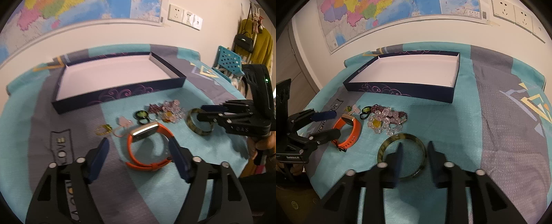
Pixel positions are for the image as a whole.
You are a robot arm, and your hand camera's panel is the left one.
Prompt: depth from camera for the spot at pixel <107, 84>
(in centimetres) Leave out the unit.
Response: 22.8

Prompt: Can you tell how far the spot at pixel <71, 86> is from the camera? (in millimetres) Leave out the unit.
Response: 213

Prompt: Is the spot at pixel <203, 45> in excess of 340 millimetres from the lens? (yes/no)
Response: Yes.

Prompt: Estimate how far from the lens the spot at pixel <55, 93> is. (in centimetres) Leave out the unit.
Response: 16.4

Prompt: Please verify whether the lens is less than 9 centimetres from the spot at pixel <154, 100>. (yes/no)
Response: No.

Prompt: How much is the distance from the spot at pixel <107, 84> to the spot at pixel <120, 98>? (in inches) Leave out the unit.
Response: 2.4

